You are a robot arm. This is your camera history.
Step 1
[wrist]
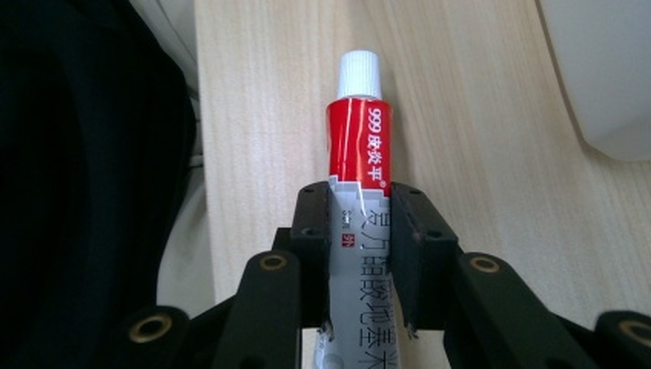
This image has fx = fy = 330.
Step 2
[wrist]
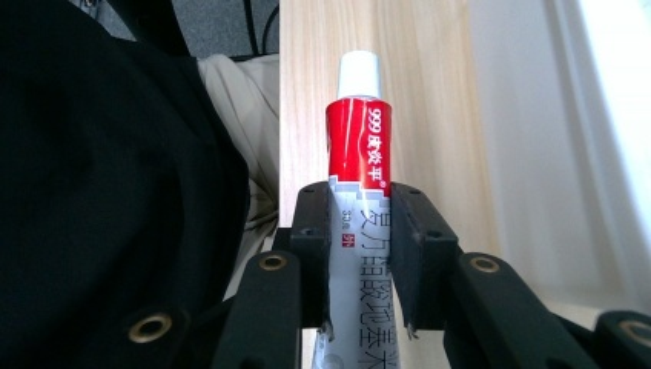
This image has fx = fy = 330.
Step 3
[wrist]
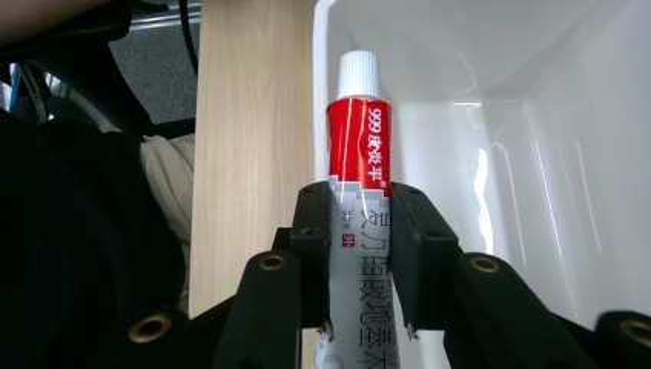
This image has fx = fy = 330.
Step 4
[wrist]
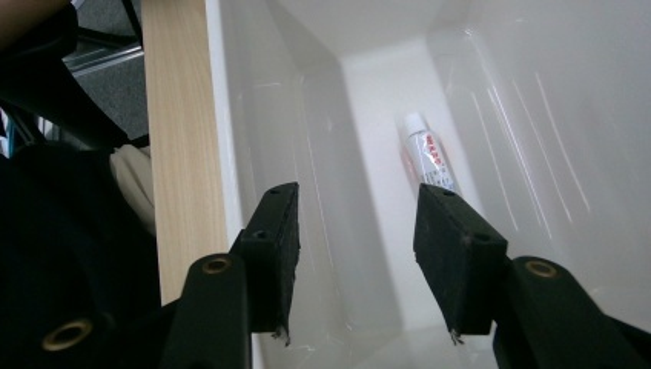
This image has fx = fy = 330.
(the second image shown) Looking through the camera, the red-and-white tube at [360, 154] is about 3.4 inches away.
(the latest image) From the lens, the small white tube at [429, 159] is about 9.5 inches away.
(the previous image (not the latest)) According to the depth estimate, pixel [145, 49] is 45.1 inches from the camera.
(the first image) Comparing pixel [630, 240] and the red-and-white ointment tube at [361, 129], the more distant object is pixel [630, 240].
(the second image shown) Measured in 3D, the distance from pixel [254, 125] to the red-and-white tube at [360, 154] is 10.6 inches.
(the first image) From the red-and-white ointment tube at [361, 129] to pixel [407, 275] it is 1.5 inches.
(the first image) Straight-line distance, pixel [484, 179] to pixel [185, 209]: 6.9 inches.
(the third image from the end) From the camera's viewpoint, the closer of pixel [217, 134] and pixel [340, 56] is pixel [340, 56].
